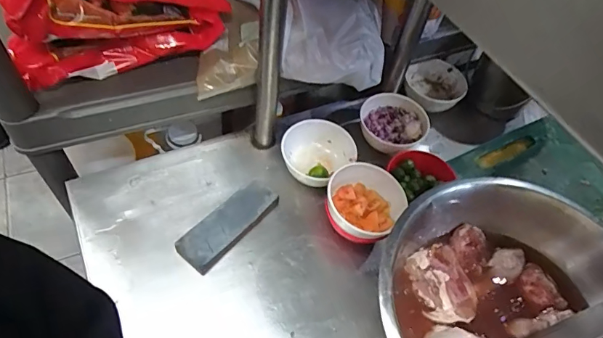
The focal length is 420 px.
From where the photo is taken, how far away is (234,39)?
1.962ft

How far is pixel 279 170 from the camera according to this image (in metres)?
0.64

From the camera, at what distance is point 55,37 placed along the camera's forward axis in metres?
0.50

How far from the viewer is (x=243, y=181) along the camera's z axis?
0.61 meters

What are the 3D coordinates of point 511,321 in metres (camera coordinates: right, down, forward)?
(0.248, 0.180, 0.491)

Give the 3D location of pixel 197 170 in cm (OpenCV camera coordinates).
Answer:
(-15.6, 0.3, 62.5)

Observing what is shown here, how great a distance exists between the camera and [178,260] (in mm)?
543

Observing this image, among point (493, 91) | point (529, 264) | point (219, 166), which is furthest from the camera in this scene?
point (493, 91)

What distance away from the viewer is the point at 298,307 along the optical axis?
0.52 metres

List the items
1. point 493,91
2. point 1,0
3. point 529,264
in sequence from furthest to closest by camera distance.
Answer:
point 493,91
point 529,264
point 1,0

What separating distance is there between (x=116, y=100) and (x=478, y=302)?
1.707 feet

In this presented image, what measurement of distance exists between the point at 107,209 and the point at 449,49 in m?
0.62

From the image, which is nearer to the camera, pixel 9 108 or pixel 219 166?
pixel 9 108

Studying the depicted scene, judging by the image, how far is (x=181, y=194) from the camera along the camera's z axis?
0.60 meters

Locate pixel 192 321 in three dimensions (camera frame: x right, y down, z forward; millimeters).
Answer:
(-131, 183, 500)

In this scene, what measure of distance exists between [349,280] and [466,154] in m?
0.29

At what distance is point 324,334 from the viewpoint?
507 millimetres

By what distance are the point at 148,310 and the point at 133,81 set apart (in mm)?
310

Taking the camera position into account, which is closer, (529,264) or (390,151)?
(529,264)

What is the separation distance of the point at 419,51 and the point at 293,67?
0.28 meters

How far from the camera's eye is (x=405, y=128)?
670 millimetres

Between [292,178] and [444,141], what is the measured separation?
0.28 m
